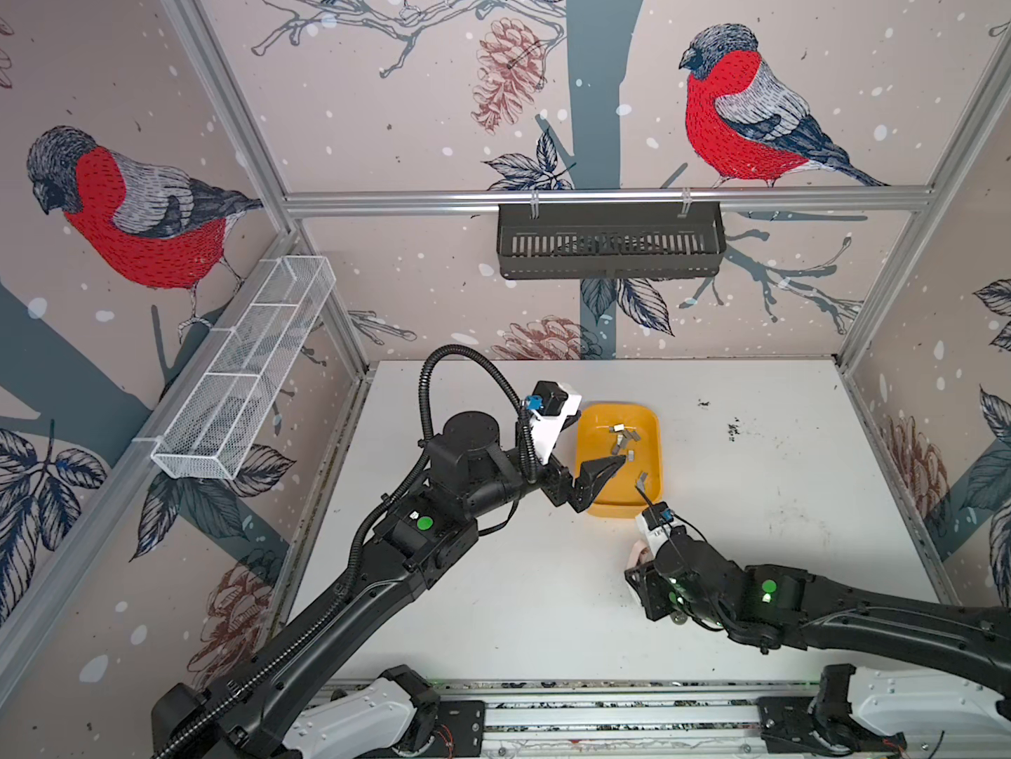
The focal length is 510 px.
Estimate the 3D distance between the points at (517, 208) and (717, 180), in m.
0.377
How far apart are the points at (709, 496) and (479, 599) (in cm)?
47.3
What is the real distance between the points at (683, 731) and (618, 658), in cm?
13.4
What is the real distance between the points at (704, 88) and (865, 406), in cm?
78.9
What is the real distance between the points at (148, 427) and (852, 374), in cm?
137.8
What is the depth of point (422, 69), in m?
0.812
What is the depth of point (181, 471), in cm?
67.2
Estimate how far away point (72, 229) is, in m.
0.584
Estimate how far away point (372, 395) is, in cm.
118.8
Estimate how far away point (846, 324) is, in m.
1.204
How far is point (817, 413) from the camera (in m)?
1.142
